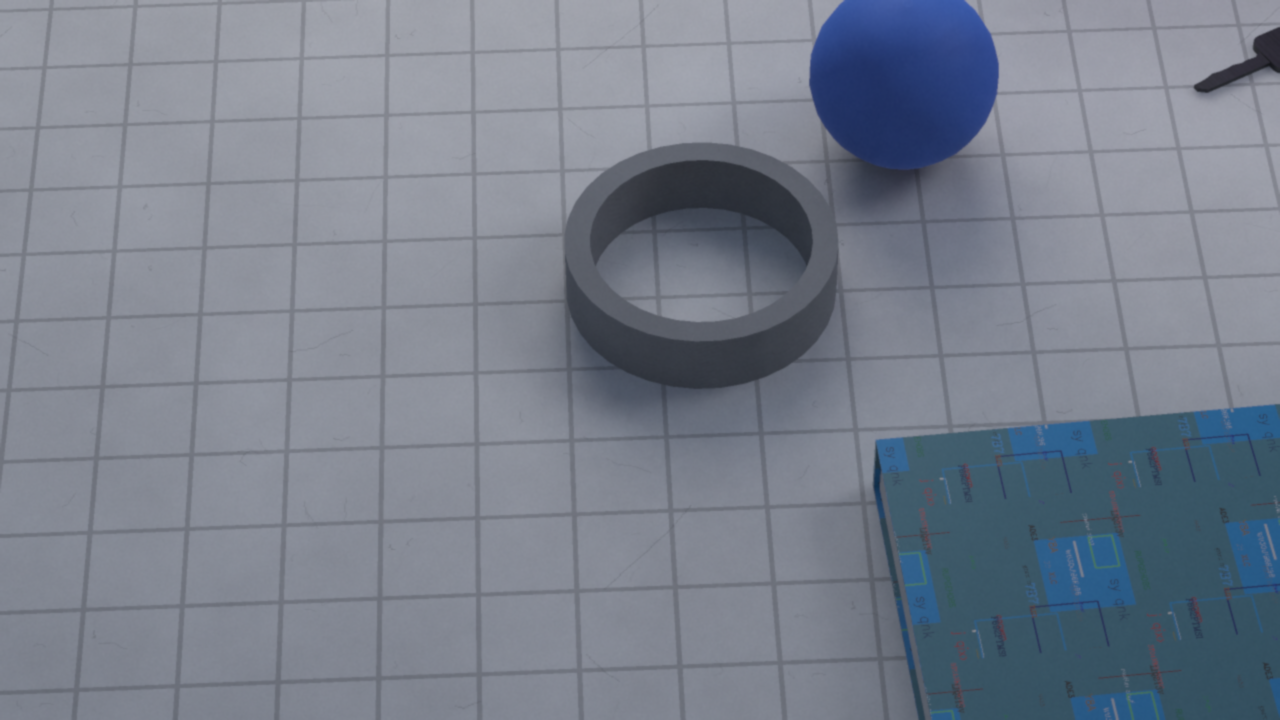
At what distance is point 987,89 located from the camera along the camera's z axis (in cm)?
118.3

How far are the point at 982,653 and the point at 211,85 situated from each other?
383mm

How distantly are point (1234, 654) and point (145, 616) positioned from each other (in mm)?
342

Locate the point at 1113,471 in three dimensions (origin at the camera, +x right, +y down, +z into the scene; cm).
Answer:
(15.1, 3.6, 109.1)

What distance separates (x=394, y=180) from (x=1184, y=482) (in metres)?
0.308

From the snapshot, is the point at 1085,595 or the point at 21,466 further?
the point at 21,466

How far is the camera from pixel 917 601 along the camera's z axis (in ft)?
3.468

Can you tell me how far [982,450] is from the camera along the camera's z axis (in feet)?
3.599

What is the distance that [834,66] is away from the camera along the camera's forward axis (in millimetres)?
1178

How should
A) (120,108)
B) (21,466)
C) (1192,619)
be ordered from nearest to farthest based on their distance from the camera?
(1192,619)
(21,466)
(120,108)

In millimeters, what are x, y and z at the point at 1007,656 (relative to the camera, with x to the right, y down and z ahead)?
(112, 91, 1043)

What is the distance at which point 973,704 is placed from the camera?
1.031 meters

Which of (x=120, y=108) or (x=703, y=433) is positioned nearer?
(x=703, y=433)

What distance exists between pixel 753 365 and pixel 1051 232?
12.6cm

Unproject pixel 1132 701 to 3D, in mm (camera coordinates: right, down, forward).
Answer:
(149, 103, 1031)

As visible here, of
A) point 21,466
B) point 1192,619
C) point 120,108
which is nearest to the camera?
point 1192,619

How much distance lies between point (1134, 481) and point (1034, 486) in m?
0.032

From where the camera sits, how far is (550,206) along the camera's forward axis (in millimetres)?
1205

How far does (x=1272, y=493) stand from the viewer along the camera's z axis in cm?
108.4

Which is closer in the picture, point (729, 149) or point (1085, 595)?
point (1085, 595)

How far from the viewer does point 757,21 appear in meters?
1.267

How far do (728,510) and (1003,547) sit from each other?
0.313 ft

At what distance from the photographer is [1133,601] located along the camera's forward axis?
3.465 feet
